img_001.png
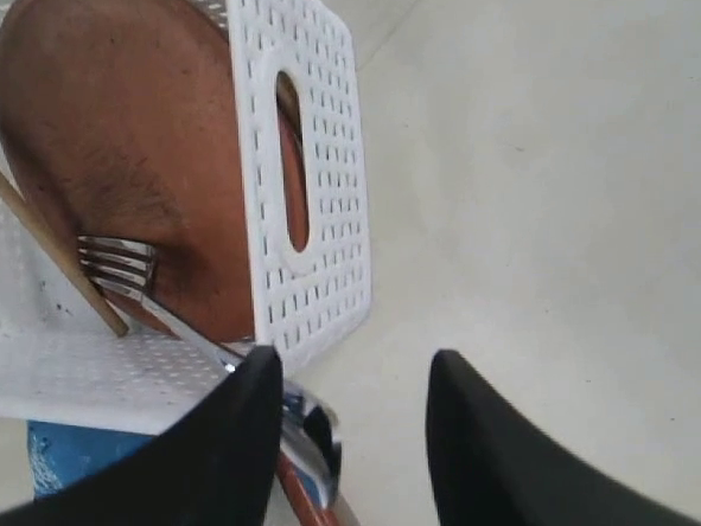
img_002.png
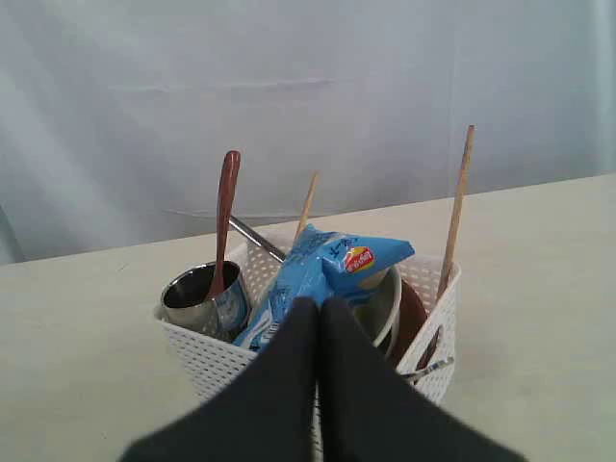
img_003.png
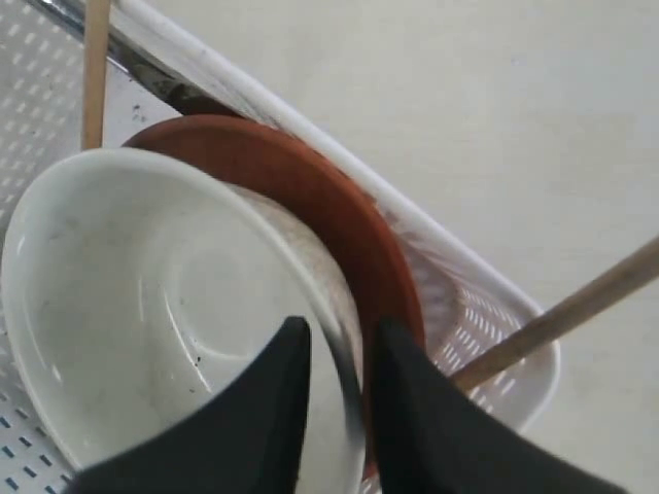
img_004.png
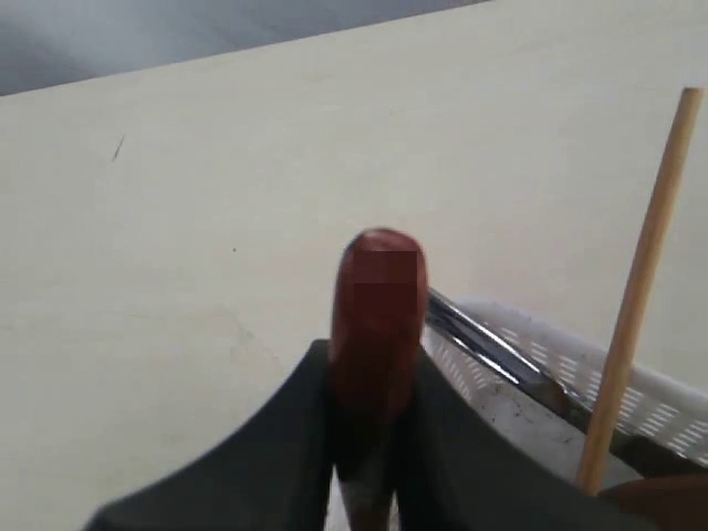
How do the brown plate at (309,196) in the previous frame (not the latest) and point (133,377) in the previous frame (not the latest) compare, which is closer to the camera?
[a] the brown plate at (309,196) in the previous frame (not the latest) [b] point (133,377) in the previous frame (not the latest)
[a] the brown plate at (309,196) in the previous frame (not the latest)
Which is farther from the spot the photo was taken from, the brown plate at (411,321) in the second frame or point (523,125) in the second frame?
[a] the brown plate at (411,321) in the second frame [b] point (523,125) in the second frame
[b] point (523,125) in the second frame
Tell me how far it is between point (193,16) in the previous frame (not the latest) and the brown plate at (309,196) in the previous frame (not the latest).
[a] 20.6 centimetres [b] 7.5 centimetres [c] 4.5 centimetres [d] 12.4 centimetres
[d] 12.4 centimetres
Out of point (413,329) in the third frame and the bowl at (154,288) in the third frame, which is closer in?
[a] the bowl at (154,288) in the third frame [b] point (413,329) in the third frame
[b] point (413,329) in the third frame
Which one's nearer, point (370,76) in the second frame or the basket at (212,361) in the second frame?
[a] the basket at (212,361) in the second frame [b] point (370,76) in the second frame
[a] the basket at (212,361) in the second frame
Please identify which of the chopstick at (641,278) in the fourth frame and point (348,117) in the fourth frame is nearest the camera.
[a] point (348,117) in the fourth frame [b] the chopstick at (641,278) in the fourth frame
[b] the chopstick at (641,278) in the fourth frame
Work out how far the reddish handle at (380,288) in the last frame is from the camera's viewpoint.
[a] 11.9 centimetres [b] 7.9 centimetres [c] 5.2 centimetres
[b] 7.9 centimetres
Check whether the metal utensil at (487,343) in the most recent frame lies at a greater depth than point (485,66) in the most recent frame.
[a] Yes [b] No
[b] No
